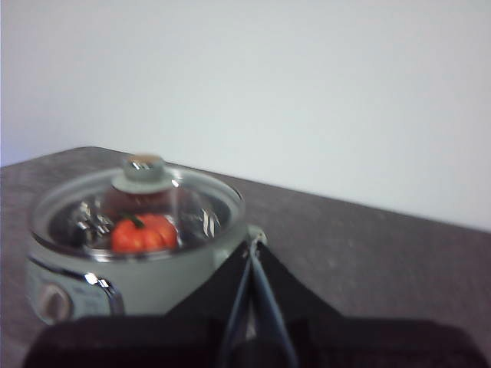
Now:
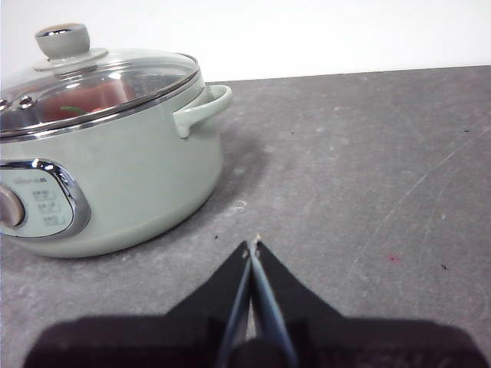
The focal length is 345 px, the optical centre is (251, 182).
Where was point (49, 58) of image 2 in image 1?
[126, 179]
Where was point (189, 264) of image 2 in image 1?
out of view
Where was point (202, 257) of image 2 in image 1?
out of view
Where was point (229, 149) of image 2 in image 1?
hidden
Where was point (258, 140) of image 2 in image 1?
hidden
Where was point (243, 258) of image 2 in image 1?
on the gripper
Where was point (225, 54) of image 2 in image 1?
[262, 159]
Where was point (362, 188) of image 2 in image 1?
hidden
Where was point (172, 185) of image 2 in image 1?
hidden
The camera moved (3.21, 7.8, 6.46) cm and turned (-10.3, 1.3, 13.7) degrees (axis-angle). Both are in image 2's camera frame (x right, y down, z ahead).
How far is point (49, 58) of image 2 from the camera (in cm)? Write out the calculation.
Same point in image 1: (126, 179)
Lens distortion: small
Corrected for the turn = (126, 179) rotated by (10.3, -1.3, -13.7) degrees = (111, 148)
Disparity in y = 148 - 58 = 90 px
Pixels from centre = 148 - 182 = -34 px
Depth = (focal length * move down - pixels from centre * move ahead) / disparity = (345 * 7.8 - (-34) * 6.46) / 90 = (2691 - (-219.64)) / 90 = 2910.64 / 90 = 32.3 cm
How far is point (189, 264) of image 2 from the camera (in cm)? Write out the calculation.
Same point in image 1: out of view, so can't triangulate
Depth ~ 31.3 cm
